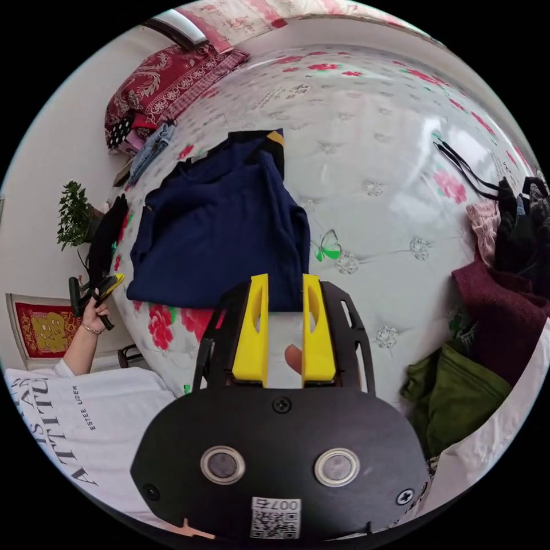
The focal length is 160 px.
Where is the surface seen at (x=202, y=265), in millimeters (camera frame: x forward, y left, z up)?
(306, 149, 30)

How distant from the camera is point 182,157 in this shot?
444mm

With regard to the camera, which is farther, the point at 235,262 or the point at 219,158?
the point at 219,158

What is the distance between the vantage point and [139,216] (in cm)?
50.0

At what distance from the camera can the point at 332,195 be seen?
0.242m

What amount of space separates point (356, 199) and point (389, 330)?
0.693 ft

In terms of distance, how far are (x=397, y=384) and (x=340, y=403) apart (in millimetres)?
243

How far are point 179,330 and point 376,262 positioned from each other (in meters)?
0.417

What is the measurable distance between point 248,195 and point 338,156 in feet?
0.636

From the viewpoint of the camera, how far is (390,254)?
0.202 m

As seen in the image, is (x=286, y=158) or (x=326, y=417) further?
(x=286, y=158)

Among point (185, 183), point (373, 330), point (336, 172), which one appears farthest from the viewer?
point (185, 183)

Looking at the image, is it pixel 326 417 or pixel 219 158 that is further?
pixel 219 158

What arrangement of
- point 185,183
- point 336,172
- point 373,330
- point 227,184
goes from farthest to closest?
1. point 185,183
2. point 227,184
3. point 336,172
4. point 373,330

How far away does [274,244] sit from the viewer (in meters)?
0.259

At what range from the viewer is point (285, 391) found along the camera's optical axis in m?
0.048

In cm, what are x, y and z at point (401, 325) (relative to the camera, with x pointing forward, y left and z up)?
(18.5, -18.3, -6.6)

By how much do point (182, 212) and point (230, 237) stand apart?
7.75 inches

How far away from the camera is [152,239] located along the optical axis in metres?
0.402

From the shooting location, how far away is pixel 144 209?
0.453 meters

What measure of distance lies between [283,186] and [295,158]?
89mm

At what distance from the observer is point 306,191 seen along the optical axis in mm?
258

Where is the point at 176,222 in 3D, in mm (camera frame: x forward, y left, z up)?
(356, 258, 150)
